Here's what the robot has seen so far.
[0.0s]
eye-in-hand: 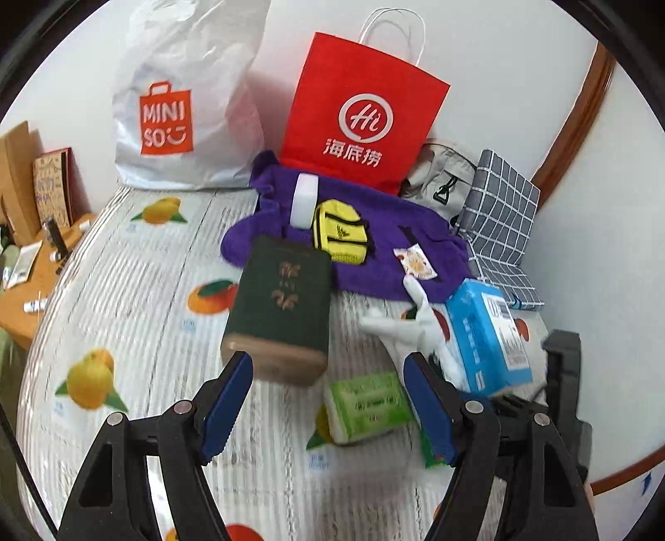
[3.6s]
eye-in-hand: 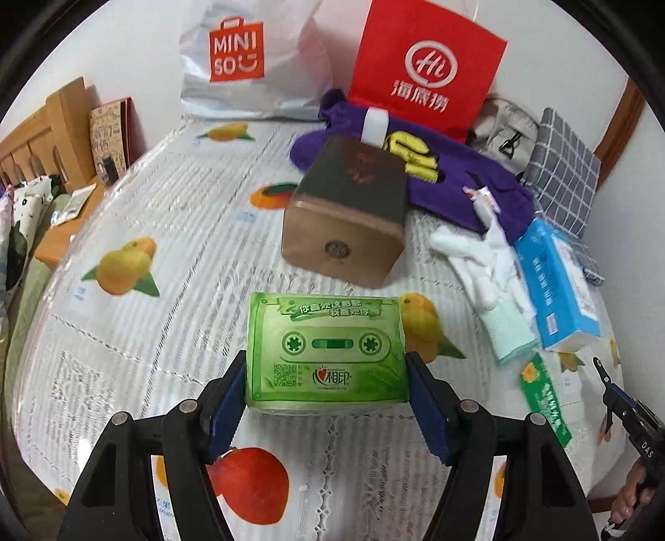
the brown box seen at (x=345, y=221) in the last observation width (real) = 7.4 cm
